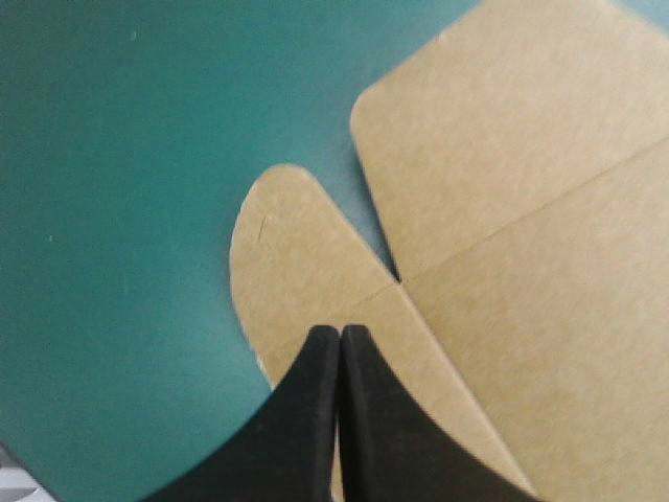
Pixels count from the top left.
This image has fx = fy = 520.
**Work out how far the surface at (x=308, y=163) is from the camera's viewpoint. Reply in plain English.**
Estimated at 320 mm.

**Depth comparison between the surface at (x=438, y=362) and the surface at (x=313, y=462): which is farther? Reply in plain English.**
I think the surface at (x=438, y=362).

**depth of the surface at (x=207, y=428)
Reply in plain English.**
Around 305 mm.

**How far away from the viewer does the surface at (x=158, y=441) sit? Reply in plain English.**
Somewhere near 305 mm.

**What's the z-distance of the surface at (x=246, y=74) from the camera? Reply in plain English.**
Roughly 327 mm.

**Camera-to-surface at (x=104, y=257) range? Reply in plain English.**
319 mm from the camera.

